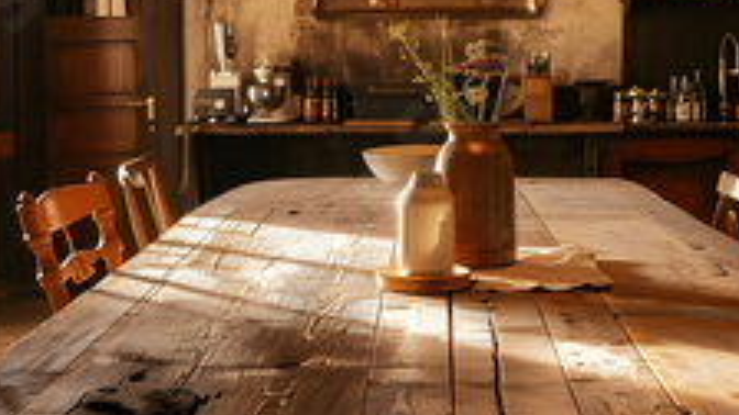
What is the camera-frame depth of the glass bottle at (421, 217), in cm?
207.4
